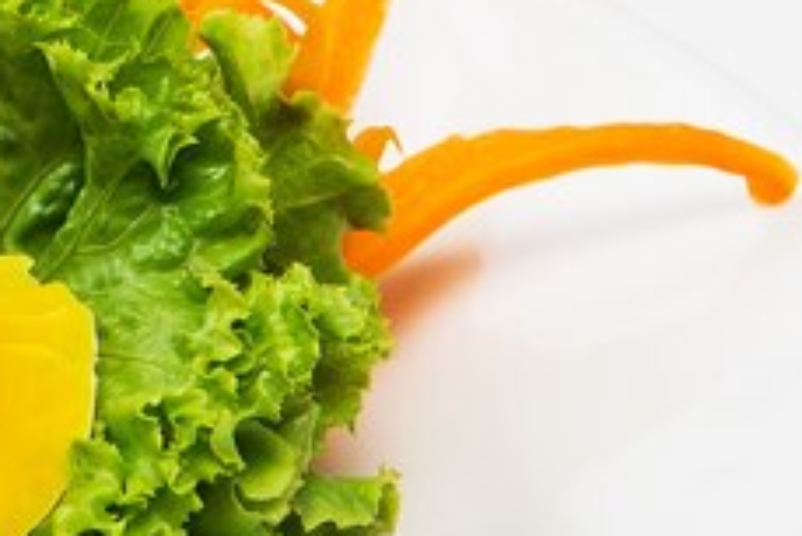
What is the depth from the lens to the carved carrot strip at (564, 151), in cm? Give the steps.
Edge pixels: (348, 248), (794, 168)
Real span across the view ≈ 4.6 cm
Apparent span = √((794 − 348)² + (248 − 168)²) = 453 px
Focal length ≈ 5770 px
Depth = focal length × real span / apparent span = 5770 × 4.6 / 453 = 58.6 cm
